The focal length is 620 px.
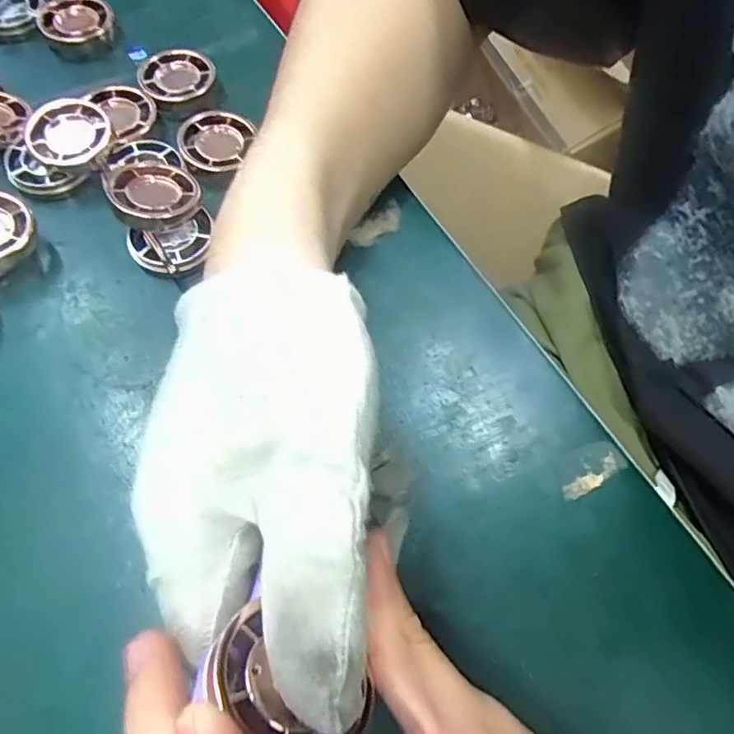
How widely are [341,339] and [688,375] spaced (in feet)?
0.813

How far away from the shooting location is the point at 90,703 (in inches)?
7.98

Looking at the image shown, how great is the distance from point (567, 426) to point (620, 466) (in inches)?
1.00

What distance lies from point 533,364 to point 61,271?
21.4 cm

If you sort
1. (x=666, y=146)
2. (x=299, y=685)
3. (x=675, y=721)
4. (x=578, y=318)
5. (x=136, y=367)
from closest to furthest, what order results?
1. (x=299, y=685)
2. (x=675, y=721)
3. (x=136, y=367)
4. (x=666, y=146)
5. (x=578, y=318)

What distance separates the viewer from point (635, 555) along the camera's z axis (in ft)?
0.769

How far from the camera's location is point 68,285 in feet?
0.907

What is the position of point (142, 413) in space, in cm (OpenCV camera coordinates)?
(-9.0, 1.9, 25.0)

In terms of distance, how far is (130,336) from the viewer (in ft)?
0.868

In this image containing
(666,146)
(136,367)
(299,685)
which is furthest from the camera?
(666,146)

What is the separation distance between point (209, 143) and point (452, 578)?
0.759 feet

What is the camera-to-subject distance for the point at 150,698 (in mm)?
142

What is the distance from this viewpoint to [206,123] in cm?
30.7

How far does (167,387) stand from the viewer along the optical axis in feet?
0.577

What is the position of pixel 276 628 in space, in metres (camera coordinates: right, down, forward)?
(-0.020, 0.059, 0.140)

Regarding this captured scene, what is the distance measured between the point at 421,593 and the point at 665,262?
239 mm

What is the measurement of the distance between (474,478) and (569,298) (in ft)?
0.648

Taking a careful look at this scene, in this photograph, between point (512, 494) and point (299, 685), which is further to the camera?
point (512, 494)

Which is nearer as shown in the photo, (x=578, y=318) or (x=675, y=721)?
(x=675, y=721)

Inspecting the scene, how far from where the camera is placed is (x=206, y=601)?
0.157 m

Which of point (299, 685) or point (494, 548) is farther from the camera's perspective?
point (494, 548)

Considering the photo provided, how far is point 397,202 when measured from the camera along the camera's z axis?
30.5cm

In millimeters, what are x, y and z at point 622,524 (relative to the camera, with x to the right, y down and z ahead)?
(98, 61, 239)
